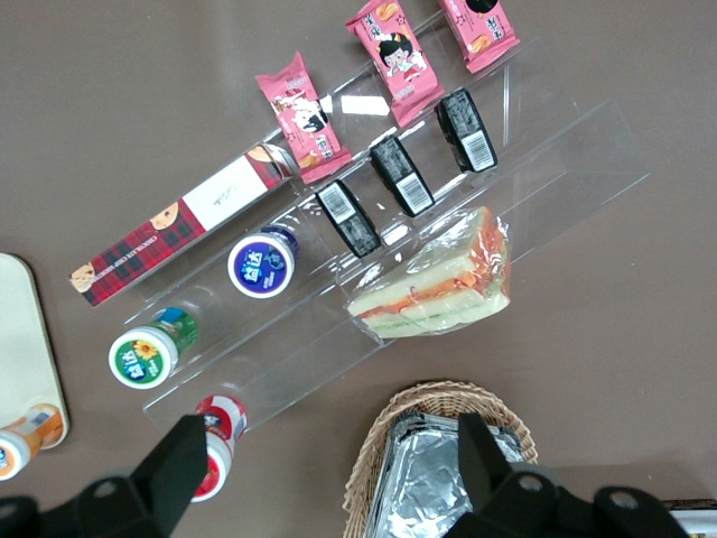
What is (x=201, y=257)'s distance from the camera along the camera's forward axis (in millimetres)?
533

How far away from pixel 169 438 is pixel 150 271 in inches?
13.82

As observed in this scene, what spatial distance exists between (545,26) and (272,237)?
403 mm

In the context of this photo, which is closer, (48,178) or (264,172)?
(264,172)

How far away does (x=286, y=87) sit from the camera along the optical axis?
43.8 cm

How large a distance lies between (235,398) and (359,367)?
19.2cm

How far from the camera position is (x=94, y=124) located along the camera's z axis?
506mm

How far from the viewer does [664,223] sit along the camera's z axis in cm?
54.2

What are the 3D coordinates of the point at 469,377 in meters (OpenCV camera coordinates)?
(0.143, 0.144, 0.579)

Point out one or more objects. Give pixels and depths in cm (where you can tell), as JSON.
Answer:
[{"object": "rack", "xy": [540, 149]}, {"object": "sandwich", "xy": [436, 284], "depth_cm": 31.0}, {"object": "black boxes", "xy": [403, 176], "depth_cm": 38.4}]

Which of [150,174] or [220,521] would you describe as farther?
[220,521]

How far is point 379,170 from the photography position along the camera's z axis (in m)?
0.386

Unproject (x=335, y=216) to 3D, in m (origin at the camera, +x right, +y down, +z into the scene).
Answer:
(-0.025, -0.048, 0.389)

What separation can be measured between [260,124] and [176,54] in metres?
0.122

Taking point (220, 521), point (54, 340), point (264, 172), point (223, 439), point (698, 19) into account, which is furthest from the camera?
point (220, 521)

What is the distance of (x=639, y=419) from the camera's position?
59.5 centimetres

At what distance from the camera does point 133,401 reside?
0.576 m

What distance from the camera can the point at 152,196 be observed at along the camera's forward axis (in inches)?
20.61
